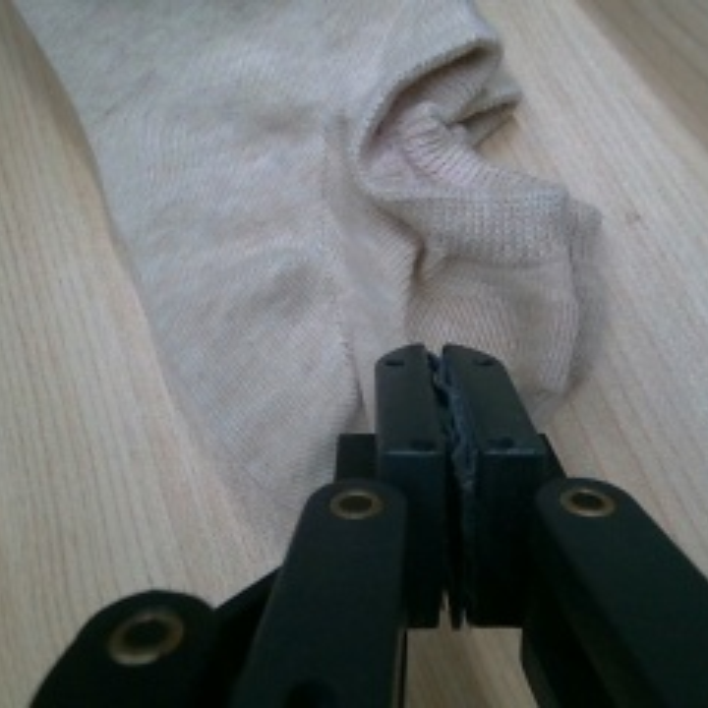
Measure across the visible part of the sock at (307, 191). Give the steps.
Actual size ≈ 9.1 cm
Edges: (133, 279), (518, 86)
Size in the image = √((518 − 133)² + (279 − 86)²) = 431 px
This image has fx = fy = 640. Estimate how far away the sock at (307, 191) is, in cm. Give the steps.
Distance = focal length × actual size ÷ size in the image = 640 × 9.1 ÷ 431 = 13.5 cm
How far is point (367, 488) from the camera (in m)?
0.060
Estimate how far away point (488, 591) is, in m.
0.065
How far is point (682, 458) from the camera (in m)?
0.109
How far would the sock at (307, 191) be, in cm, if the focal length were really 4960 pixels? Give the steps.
Distance = focal length × actual size ÷ size in the image = 4960 × 9.1 ÷ 431 = 104.7 cm
